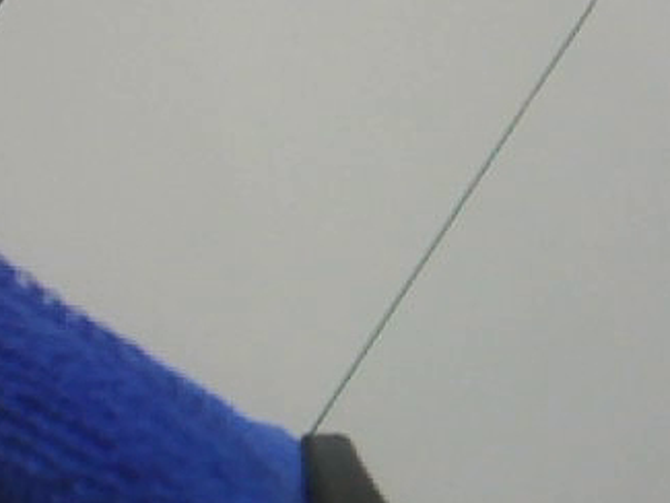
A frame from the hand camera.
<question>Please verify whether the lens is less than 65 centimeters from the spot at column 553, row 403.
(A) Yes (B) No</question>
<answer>(B)</answer>
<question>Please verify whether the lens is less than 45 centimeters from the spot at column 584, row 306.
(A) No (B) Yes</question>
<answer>(A)</answer>
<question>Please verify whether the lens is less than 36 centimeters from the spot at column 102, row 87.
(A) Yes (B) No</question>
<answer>(B)</answer>
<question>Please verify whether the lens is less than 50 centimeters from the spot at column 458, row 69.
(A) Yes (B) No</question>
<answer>(B)</answer>
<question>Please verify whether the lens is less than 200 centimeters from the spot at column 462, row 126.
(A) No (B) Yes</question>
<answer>(B)</answer>
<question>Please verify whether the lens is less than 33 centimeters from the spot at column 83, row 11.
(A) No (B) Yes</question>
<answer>(A)</answer>
